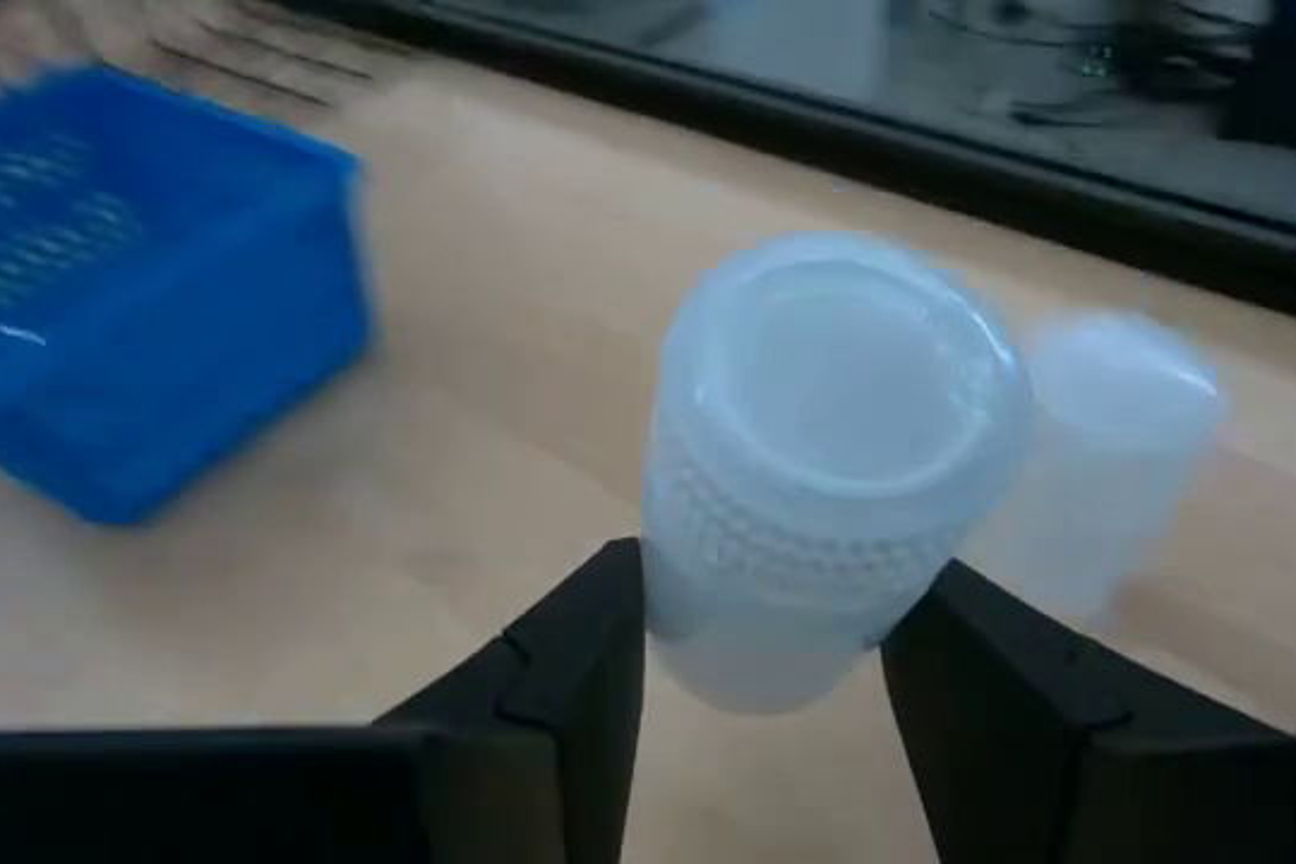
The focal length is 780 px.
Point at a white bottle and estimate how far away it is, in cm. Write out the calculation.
Pixel: (836, 445)
Edge pixels: (660, 360), (935, 574)
Size in pixels = √((935 − 660)² + (574 − 360)²) = 348 px
Actual size ≈ 3.3 cm
Depth = focal length × actual size ÷ size in pixels = 780 × 3.3 ÷ 348 = 7.4 cm
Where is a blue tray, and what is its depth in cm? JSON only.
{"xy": [94, 267], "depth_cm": 27.6}
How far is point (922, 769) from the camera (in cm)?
8.7
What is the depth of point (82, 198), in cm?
27.0
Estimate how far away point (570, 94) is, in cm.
36.4
